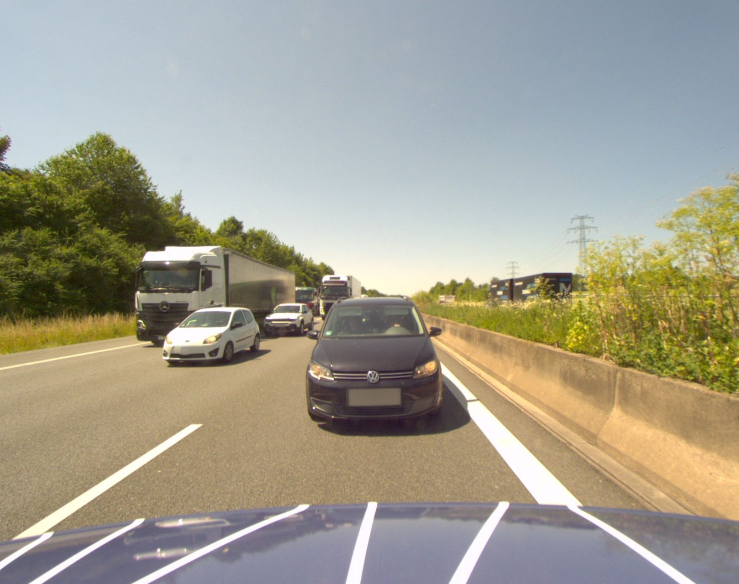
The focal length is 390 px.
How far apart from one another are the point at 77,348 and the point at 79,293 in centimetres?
770

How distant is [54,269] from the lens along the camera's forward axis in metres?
20.0

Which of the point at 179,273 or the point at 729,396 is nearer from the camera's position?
the point at 729,396

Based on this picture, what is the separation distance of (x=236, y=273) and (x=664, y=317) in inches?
659

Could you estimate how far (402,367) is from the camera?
14.9 feet

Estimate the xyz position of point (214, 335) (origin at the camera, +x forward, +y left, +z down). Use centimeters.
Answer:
(1012, 404, 115)

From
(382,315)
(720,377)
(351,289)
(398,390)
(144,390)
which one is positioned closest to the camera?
(720,377)

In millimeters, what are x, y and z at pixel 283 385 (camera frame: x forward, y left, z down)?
(7901, 1753, 1923)

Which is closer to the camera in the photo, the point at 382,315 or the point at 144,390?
the point at 382,315

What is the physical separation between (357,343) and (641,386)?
4.01 metres

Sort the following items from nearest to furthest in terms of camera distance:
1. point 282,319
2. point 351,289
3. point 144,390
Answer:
point 144,390
point 282,319
point 351,289

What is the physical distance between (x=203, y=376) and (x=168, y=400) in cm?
226

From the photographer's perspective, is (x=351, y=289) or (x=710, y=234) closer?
(x=710, y=234)

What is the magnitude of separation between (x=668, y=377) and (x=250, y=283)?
18529mm

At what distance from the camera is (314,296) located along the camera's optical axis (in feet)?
133

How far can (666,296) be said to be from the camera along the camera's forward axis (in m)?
3.79

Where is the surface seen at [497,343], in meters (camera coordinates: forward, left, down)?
(8.18, -2.72, 1.10)

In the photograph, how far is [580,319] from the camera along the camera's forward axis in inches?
230

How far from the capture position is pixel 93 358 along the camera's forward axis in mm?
12605

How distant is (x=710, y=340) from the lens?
3.42 metres

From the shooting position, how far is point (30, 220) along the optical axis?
22694 mm

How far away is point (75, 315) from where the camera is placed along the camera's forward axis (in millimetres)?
21139

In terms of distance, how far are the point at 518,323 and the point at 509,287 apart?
3673 cm
